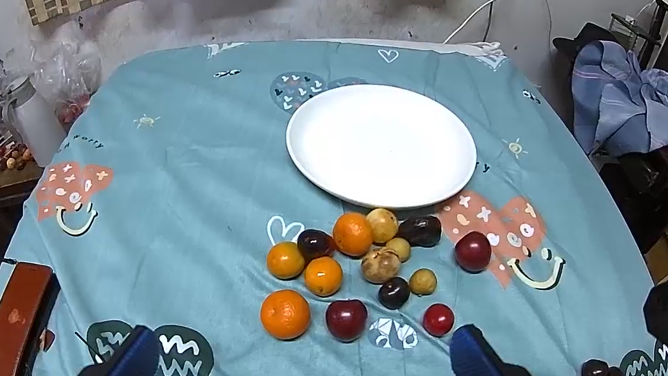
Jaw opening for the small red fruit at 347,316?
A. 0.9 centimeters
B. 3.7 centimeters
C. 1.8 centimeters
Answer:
B.
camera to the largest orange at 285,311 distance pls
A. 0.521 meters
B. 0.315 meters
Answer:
B.
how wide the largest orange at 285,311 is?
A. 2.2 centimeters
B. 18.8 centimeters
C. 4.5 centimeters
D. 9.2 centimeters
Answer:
C.
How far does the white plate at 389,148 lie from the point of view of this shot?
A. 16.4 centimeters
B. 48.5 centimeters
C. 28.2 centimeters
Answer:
B.
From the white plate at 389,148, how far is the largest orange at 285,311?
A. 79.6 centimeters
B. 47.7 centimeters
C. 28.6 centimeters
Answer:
C.
